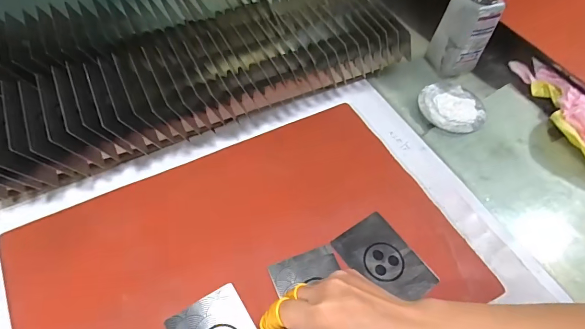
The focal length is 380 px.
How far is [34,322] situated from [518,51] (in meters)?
0.675

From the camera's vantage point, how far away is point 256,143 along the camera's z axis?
44.1 cm

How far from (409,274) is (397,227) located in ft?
0.159

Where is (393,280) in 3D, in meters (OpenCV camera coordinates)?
(0.092, 0.105, 0.347)

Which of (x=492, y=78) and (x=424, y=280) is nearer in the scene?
(x=424, y=280)

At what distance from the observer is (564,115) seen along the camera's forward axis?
469 mm

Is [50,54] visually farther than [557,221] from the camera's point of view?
No

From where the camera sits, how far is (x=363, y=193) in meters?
0.400

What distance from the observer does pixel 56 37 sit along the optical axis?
1.253 ft

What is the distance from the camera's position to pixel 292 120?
0.463 meters

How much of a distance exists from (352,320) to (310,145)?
223mm

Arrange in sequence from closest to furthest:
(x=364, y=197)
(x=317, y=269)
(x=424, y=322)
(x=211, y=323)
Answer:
(x=424, y=322), (x=211, y=323), (x=317, y=269), (x=364, y=197)

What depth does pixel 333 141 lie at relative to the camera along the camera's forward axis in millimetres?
439

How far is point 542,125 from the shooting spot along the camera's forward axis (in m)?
0.500

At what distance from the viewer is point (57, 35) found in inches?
15.09

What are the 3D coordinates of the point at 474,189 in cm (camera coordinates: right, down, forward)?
(20.5, 2.8, 43.1)

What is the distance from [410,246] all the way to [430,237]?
2.3cm

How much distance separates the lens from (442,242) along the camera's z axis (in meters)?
0.374

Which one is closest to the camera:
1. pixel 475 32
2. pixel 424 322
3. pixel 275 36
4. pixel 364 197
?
pixel 424 322

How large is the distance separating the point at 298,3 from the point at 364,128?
0.217 metres

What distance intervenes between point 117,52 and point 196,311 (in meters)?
0.265

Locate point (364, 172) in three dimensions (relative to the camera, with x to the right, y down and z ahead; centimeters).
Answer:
(7.8, 0.9, 41.5)

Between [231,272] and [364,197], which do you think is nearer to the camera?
[231,272]
